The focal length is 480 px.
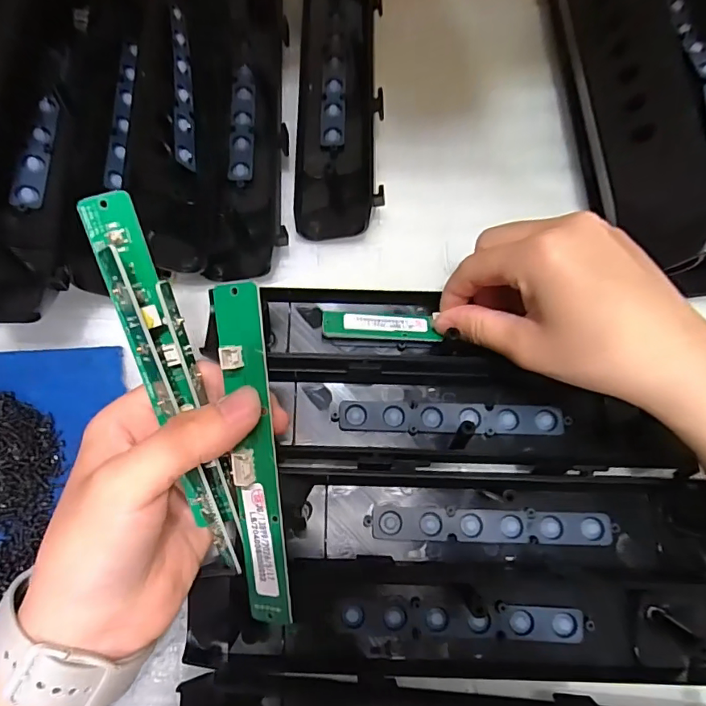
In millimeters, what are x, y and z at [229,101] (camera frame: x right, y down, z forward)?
(-89, -172, 353)

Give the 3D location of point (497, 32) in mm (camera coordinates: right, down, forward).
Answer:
(105, -238, 412)

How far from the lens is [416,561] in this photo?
0.252 meters

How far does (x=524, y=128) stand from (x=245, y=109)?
0.648ft

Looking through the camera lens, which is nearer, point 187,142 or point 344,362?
point 344,362

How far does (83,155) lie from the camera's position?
302mm

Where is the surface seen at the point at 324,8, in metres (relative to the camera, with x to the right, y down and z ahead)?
(-0.026, -0.254, 0.397)

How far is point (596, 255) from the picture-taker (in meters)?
0.225

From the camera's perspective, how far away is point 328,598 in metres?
0.241

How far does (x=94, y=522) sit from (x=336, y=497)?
14.1 cm

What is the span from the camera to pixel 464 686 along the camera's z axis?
0.768 ft

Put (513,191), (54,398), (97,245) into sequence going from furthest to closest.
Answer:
(513,191), (54,398), (97,245)

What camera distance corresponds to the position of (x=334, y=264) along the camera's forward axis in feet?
1.051

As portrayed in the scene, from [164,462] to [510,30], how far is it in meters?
0.417

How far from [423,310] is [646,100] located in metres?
0.173

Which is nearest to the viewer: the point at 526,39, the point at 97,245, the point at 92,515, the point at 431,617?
the point at 92,515

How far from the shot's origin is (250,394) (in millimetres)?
175

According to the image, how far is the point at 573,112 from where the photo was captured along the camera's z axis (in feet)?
1.211

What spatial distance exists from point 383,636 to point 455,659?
38 mm

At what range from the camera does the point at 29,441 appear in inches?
9.72

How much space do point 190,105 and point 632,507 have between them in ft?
1.197

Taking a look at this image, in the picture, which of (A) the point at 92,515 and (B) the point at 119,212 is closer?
(A) the point at 92,515

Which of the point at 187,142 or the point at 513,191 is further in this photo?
the point at 513,191
